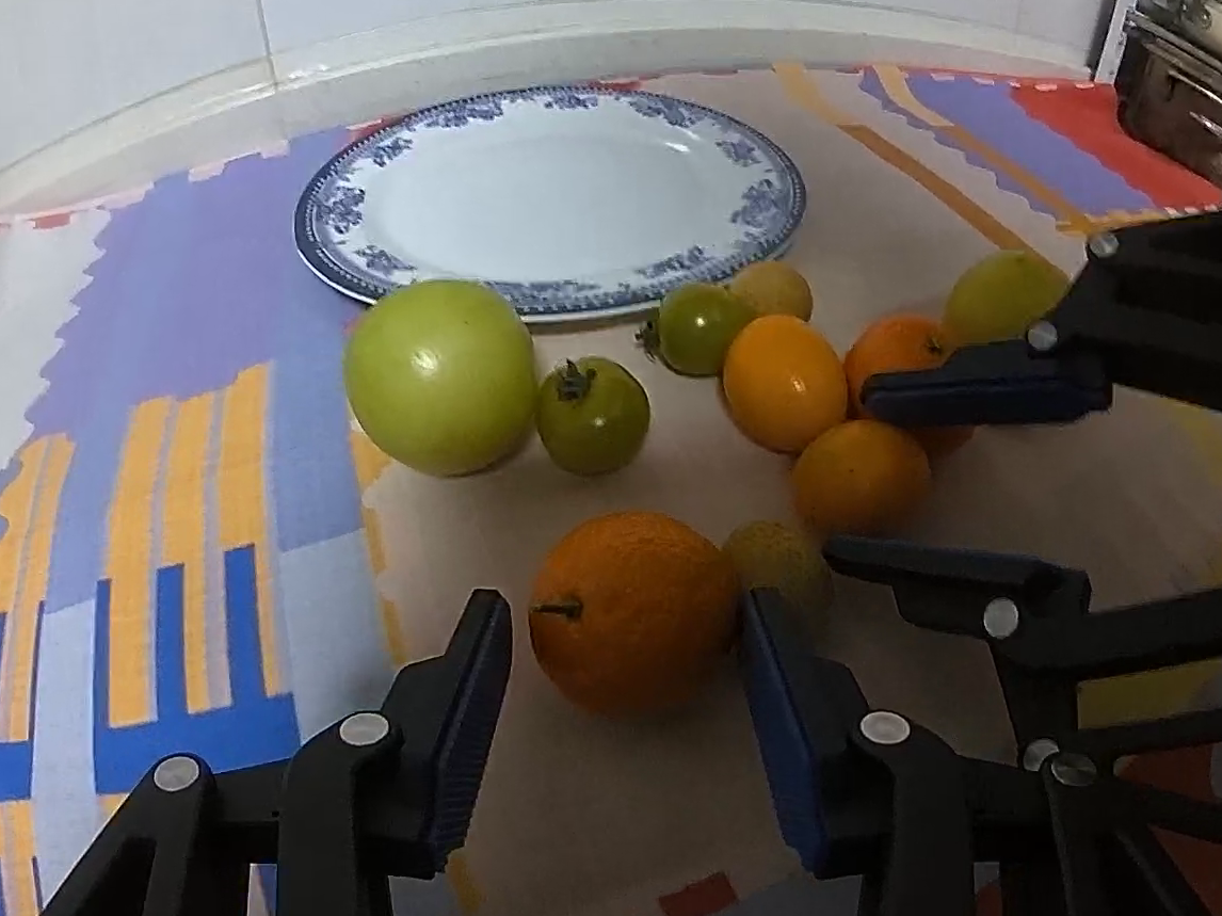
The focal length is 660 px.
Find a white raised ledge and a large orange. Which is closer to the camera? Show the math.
White raised ledge: at (631, 26), depth ~ 34.5 cm
Large orange: at (631, 612), depth ~ 10.9 cm
Comparison: 10.9 < 34.5
Closer: large orange
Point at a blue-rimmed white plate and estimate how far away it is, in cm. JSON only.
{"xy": [546, 207], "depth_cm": 26.5}
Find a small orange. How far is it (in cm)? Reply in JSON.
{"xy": [861, 479], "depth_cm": 14.2}
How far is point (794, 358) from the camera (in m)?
0.164
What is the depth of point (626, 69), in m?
0.360
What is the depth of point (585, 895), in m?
0.105
